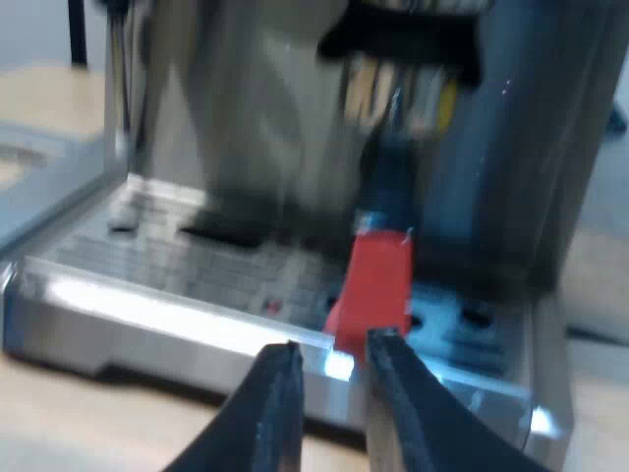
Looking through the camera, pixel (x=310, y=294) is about 33.7 centimetres away.
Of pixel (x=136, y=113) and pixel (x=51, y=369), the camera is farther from pixel (x=136, y=113).
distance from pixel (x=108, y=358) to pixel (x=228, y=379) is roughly 6.7 centimetres
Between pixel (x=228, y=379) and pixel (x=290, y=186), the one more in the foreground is pixel (x=228, y=379).
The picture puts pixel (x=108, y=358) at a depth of 32.3 centimetres.
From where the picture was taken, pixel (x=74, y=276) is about 32.5 centimetres away.
